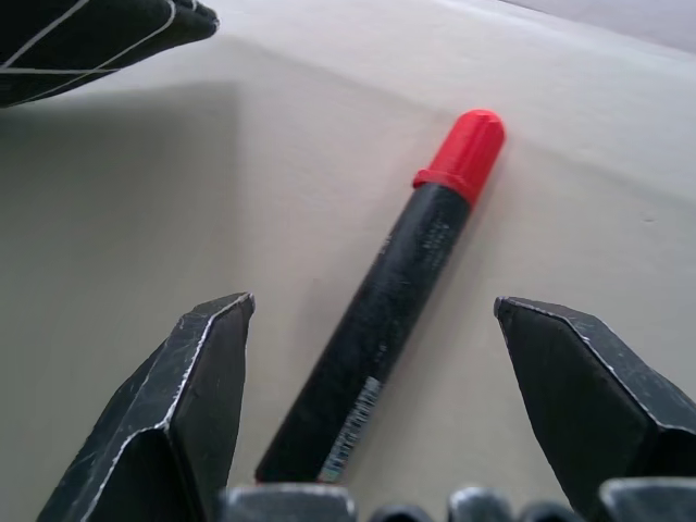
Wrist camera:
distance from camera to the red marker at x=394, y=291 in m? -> 0.114 metres
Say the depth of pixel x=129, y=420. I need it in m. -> 0.058 metres
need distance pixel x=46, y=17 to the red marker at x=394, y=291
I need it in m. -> 0.117 metres
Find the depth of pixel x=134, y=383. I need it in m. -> 0.063 metres
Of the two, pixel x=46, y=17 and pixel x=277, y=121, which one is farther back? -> pixel x=277, y=121
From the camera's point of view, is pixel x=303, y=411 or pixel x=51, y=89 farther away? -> pixel x=51, y=89
